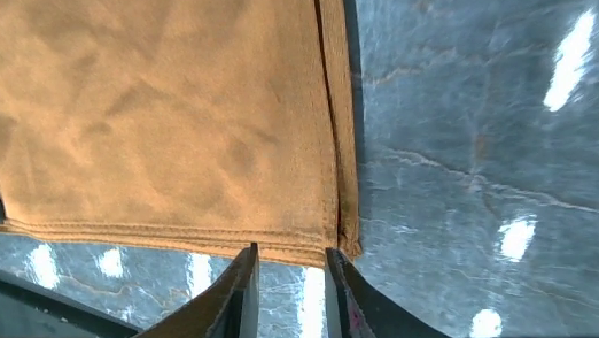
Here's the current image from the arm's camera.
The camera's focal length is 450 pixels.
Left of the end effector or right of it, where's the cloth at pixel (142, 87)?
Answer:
left
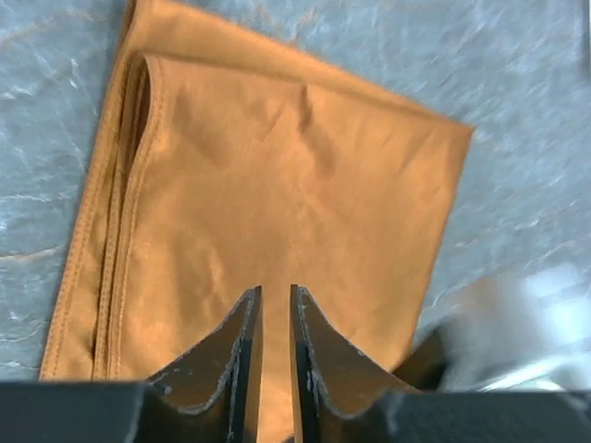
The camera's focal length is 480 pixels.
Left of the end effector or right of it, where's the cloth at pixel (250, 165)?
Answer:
left
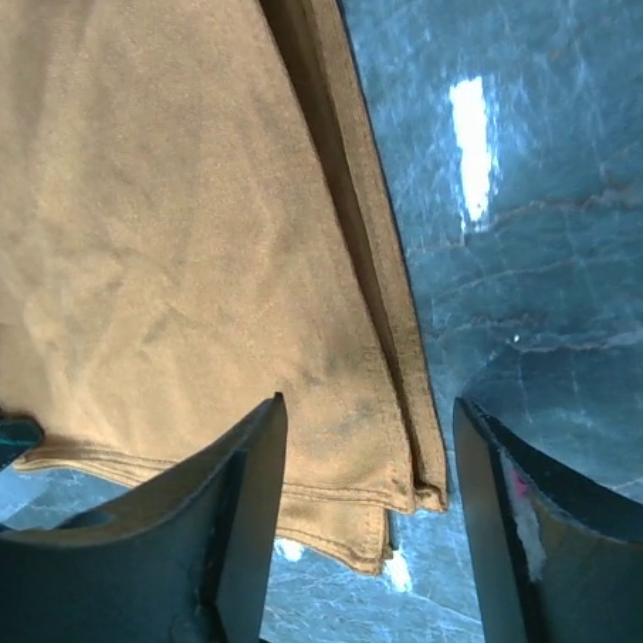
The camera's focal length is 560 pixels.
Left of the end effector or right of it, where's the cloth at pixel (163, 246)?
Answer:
left
